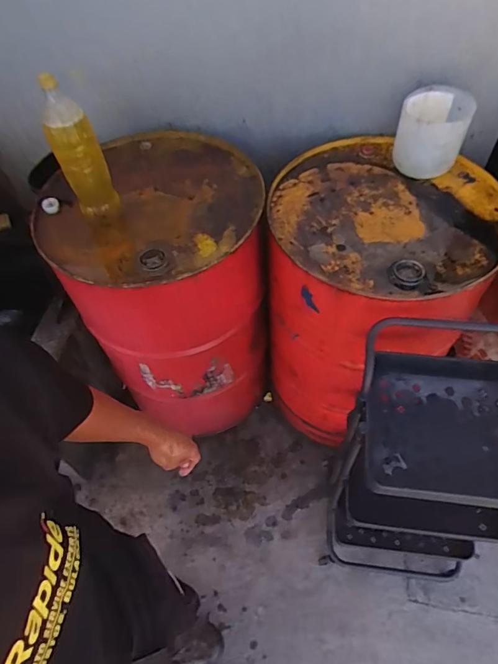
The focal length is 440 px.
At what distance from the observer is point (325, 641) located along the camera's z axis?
1.241 m

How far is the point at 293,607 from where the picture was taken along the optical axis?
4.278 feet

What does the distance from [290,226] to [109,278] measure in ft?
1.395

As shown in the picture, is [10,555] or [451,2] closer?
[10,555]

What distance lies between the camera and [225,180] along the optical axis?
1.092m

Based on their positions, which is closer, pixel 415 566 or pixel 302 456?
pixel 415 566

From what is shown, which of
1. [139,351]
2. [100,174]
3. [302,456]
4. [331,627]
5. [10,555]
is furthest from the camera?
[302,456]

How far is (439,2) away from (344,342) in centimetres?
81.8

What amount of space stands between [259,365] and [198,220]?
0.594 meters

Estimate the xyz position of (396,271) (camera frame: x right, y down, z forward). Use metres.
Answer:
(0.308, -0.127, 0.912)

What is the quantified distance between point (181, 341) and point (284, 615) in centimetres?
88.3

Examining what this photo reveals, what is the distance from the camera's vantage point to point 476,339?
1.200 meters

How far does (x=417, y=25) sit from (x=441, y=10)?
0.195 feet

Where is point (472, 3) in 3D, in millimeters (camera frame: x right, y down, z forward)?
(504, -740, 982)

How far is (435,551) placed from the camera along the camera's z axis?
121.2 cm

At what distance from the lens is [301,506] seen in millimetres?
1449

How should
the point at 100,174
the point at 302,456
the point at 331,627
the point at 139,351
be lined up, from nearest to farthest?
the point at 100,174 < the point at 139,351 < the point at 331,627 < the point at 302,456

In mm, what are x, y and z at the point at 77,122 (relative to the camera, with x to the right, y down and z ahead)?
(-323, -394, 819)

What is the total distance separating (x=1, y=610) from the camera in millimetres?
238

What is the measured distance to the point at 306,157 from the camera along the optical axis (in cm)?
114.9

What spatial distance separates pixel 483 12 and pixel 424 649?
162.7 centimetres

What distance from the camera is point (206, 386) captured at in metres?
1.306

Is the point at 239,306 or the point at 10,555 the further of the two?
the point at 239,306
